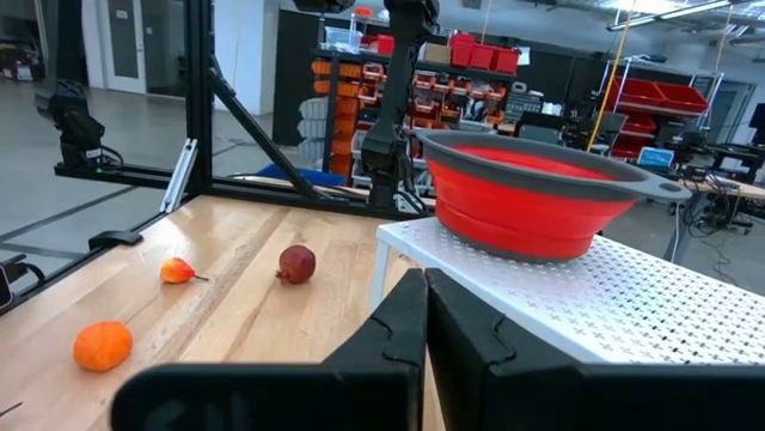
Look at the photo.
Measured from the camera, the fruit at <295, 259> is 48.7 centimetres away.
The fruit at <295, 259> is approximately 4.5 centimetres in width.
